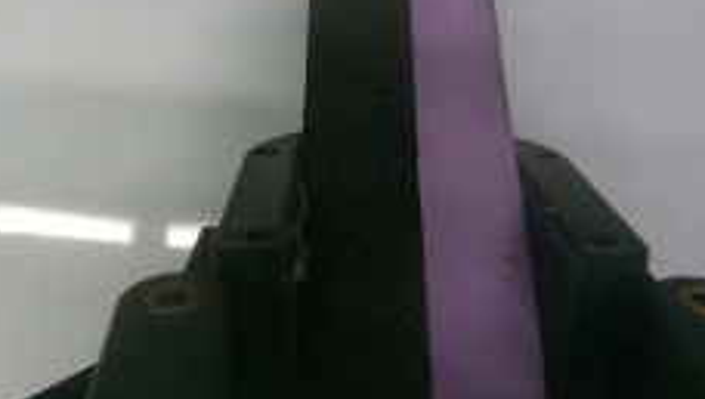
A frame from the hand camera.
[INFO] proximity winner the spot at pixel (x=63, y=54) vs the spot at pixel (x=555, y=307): the spot at pixel (x=555, y=307)
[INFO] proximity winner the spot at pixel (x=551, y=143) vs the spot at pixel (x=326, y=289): the spot at pixel (x=326, y=289)
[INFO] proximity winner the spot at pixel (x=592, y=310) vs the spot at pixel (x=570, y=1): the spot at pixel (x=592, y=310)
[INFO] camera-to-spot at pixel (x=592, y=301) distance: 0.074 m
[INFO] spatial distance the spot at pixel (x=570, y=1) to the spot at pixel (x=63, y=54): 0.130 m
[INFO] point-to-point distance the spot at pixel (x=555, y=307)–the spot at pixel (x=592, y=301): 0.005 m
